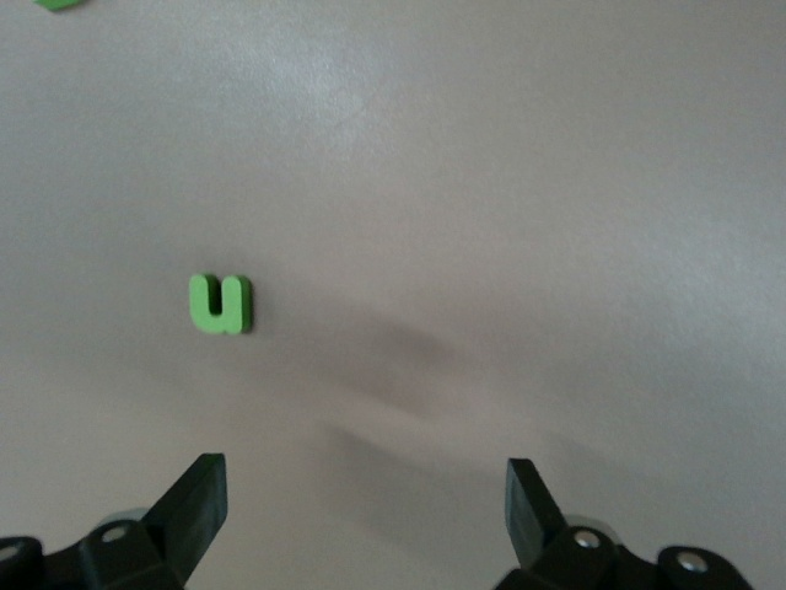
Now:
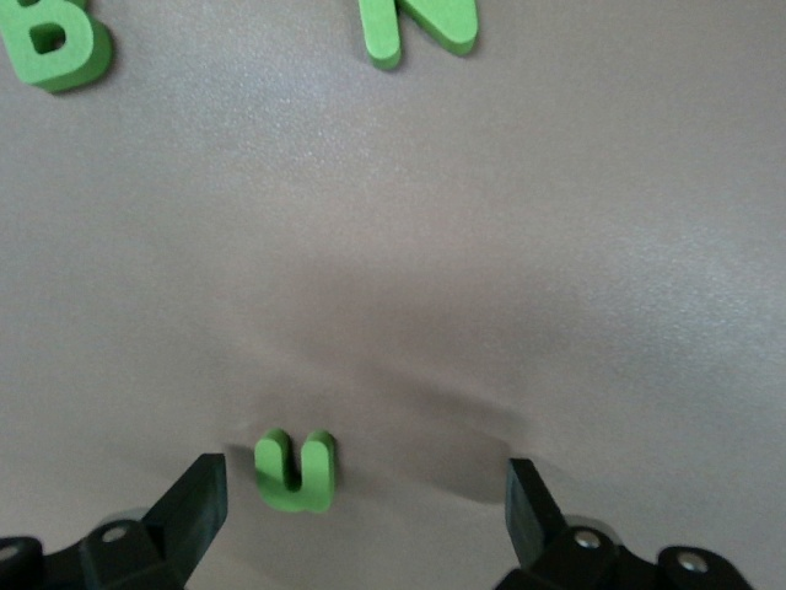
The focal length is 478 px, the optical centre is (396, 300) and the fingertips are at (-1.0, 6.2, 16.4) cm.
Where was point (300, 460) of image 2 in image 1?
[221, 291]
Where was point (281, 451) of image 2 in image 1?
[208, 285]
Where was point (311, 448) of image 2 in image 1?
[228, 281]
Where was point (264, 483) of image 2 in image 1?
[195, 308]
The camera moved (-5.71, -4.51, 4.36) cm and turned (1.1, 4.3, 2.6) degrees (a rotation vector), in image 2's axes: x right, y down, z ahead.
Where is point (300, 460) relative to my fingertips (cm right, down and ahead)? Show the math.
In image 1: (221, 291)
Lens distortion: small
Corrected for the turn = (221, 291) rotated by (-1.1, -4.3, -2.6) degrees = (179, 309)
Disparity in y = 309 − 460 = -151 px
Pixels from centre = 309 − 300 = 9 px
Depth = (focal length × move down − pixels from centre × move ahead) ÷ disparity = (478 × (-4.51) − 9 × 4.36) ÷ (-151) = (-2155.78 − 39.24) ÷ (-151) = -2195.02 ÷ (-151) = 14.5 cm
Right of the camera = (x − centre x) × depth ÷ focal length = (300 − 396) × 14.5 ÷ 478 = -2.9 cm
Down from the camera = (y − centre y) × depth ÷ focal length = (460 − 300) × 14.5 ÷ 478 = 4.9 cm
From the fingertips = (right, down, depth) − fingertips = (-2.9, 4.9, 14.5) − (-1.0, 6.2, 16.4) = (-1.9, -1.3, -1.9) cm
Between the fingers? maybe
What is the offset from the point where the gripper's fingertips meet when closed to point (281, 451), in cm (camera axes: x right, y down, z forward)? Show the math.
In image 1: (208, 285)
Lens distortion: small
Corrected for the turn = (208, 285) rotated by (-1.1, -4.3, -2.6) degrees = (165, 303)
Disparity in y = 303 − 451 = -148 px
Pixels from centre = 303 − 300 = 3 px
Depth = (focal length × move down − pixels from centre × move ahead) ÷ disparity = (478 × (-4.51) − 3 × 4.36) ÷ (-148) = (-2155.78 − 13.08) ÷ (-148) = -2168.86 ÷ (-148) = 14.7 cm
Right of the camera = (x − centre x) × depth ÷ focal length = (281 − 396) × 14.7 ÷ 478 = -3.5 cm
Down from the camera = (y − centre y) × depth ÷ focal length = (451 − 300) × 14.7 ÷ 478 = 4.6 cm
From the fingertips = (right, down, depth) − fingertips = (-3.5, 4.6, 14.7) − (-1.0, 6.2, 16.4) = (-2.5, -1.6, -1.7) cm
Between the fingers? maybe
